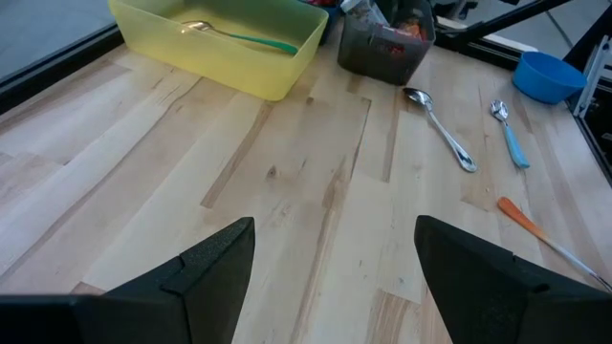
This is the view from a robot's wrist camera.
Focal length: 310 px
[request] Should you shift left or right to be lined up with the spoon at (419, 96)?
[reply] Right, that's it.
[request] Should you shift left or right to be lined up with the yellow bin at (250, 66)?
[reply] Left, that's it.
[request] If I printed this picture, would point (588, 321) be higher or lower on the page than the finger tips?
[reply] In the picture, point (588, 321) appears lower than the finger tips.
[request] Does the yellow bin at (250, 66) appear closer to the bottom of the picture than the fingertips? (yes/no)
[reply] No.
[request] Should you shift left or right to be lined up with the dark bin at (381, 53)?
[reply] Right, that's it.
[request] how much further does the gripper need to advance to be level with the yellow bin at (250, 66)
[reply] Around 30.6 centimeters to go.
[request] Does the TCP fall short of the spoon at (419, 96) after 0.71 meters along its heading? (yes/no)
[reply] No
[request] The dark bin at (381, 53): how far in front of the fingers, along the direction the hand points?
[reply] Roughly 40.8 centimeters ahead of the tips.
